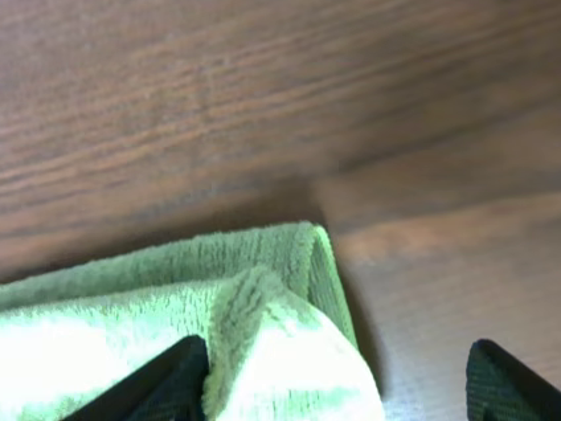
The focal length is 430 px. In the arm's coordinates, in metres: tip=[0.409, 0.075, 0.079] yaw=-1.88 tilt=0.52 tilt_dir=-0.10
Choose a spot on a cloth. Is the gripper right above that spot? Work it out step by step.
Cloth: pixel (31, 343)
Where the gripper would land: (360, 313)
Offset right in the image ≈ -0.142 m
Offset up in the image ≈ -0.014 m
Image right, in the arm's axes = (cos(yaw), sin(yaw)) = (cos(-1.88), sin(-1.88)) = (-0.304, -0.953)
Image up, in the arm's axes = (-sin(yaw), cos(yaw)) = (0.953, -0.304)
Move = offset right × image right + offset up × image up = -0.142 × (-0.304, -0.953) + (-0.014) × (0.953, -0.304) = (0.030, 0.140) m
Goal = tip + move = (0.409, 0.075) + (0.030, 0.140) = (0.439, 0.215) m
Length of the move = √(0.030² + 0.140²) = 0.143 m
Lined up (within 0.02 m)? 0.143 ≥ 0.02, so no
